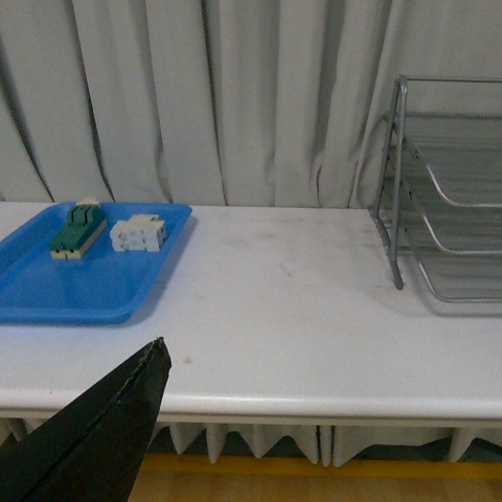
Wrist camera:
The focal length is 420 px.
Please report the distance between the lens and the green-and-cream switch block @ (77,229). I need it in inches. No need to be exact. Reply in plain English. From the viewpoint of this photo, the green-and-cream switch block @ (77,229) is 26 inches away.
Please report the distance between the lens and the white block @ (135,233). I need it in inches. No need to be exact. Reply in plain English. From the viewpoint of this photo, the white block @ (135,233) is 25 inches away.
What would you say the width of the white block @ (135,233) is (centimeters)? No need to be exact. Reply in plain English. Measured across, the white block @ (135,233) comes to 8 centimeters.
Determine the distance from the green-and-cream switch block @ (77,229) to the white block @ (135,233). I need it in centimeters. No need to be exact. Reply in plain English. Going straight from the green-and-cream switch block @ (77,229) to the white block @ (135,233) covers 10 centimeters.
